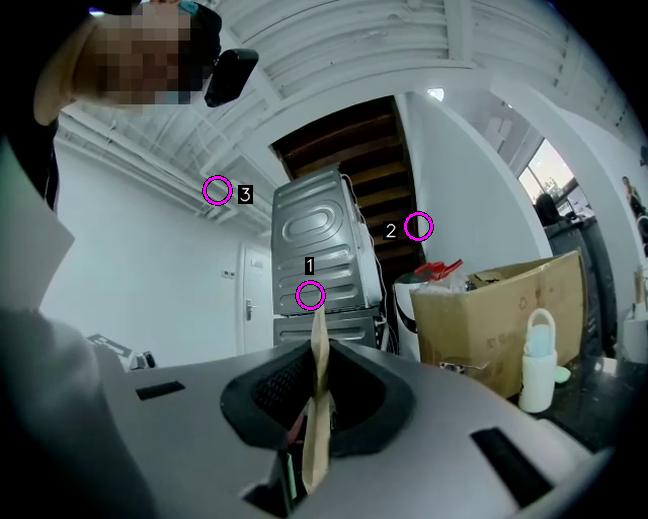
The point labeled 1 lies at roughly 68 cm from the camera.
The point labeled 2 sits 183 cm from the camera.
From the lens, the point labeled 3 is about 151 cm away.
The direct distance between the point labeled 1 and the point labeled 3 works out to 181 cm.
